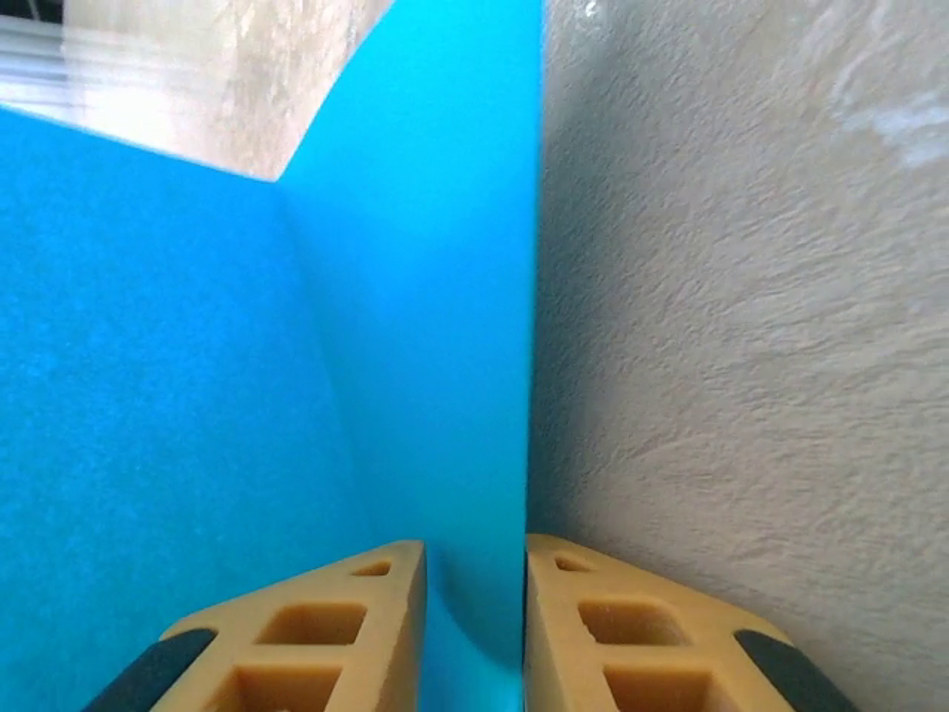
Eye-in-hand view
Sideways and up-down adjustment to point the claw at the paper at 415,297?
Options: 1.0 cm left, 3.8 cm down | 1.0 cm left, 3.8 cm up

1.0 cm left, 3.8 cm up

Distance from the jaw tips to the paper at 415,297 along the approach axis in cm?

1.9 cm.

